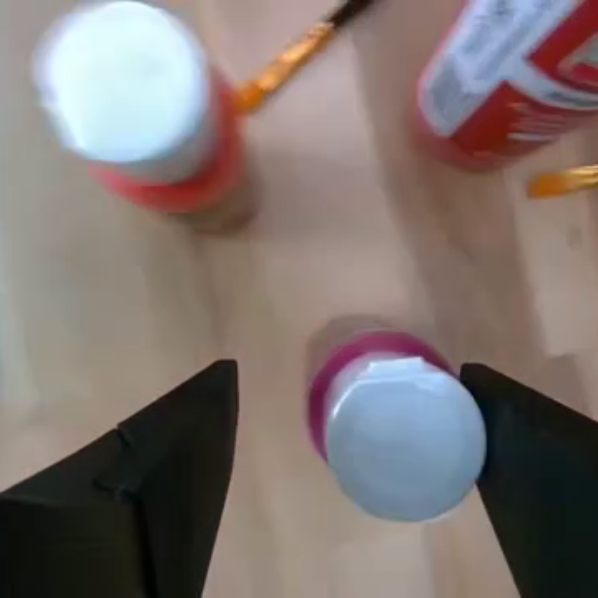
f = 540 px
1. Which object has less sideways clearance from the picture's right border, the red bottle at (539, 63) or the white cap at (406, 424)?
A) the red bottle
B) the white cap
A
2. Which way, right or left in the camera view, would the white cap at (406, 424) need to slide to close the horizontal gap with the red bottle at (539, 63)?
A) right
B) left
A
